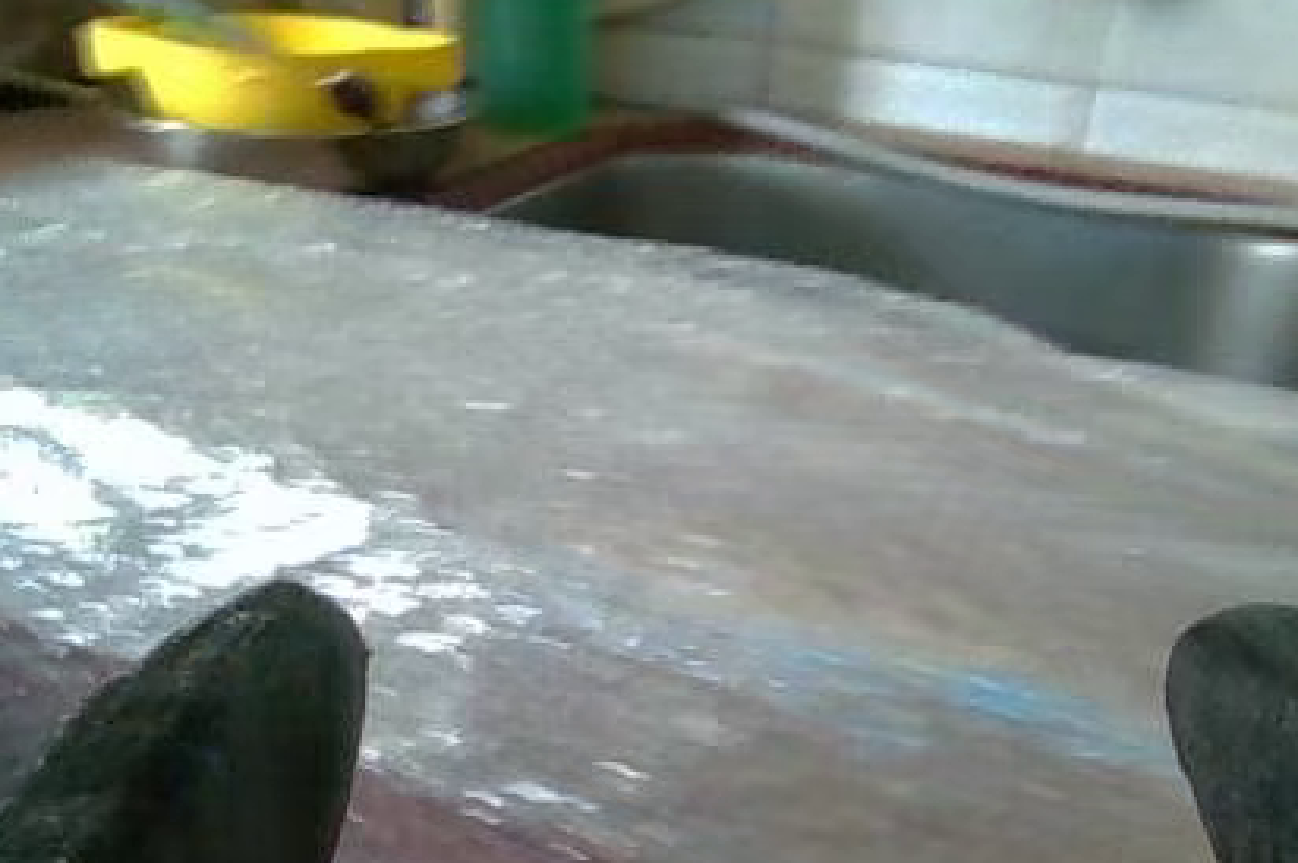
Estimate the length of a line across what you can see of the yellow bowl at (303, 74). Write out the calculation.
Real size ≈ 15.5 cm
Edges: (89, 74), (461, 74)
Apparent size = 461 - 89 = 372 px
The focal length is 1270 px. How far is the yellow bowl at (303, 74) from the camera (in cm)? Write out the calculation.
Distance = focal length · real size / apparent size = 1270 · 15.5 / 372 = 52.9 cm
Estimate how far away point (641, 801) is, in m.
0.250
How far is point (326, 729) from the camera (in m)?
0.094
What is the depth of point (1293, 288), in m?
0.623
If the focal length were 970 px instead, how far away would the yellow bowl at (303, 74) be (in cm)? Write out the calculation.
Distance = focal length · real size / apparent size = 970 · 15.5 / 372 = 40.4 cm
